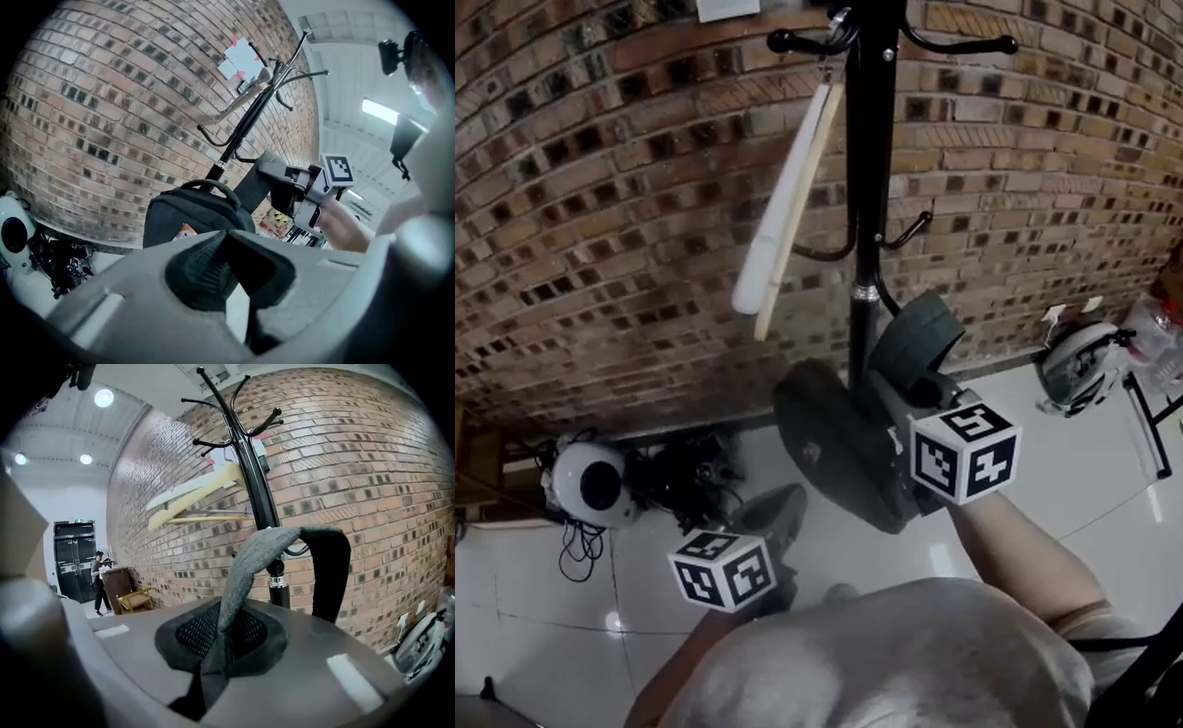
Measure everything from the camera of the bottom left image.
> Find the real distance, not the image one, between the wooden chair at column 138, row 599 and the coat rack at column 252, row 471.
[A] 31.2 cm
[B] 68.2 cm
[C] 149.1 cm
C
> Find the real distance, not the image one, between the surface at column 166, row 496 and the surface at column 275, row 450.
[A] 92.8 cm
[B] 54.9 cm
B
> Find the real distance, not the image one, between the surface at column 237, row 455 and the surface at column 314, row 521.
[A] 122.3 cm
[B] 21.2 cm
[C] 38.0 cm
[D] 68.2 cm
C
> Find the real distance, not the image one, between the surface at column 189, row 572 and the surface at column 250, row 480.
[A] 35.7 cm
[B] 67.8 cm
B
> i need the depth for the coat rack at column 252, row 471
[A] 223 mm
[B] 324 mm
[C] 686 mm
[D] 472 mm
A
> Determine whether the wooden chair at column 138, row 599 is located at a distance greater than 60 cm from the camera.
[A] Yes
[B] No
A
